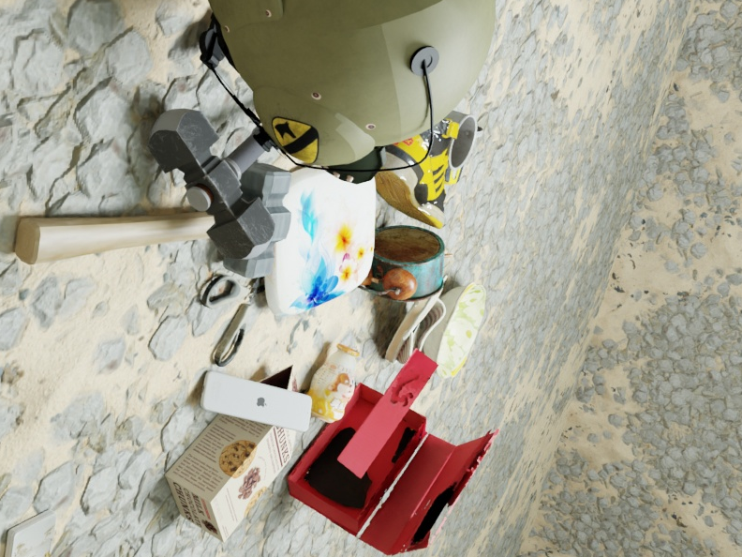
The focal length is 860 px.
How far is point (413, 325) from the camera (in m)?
1.338
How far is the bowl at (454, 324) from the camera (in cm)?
160.5
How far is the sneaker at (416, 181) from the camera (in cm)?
119.2
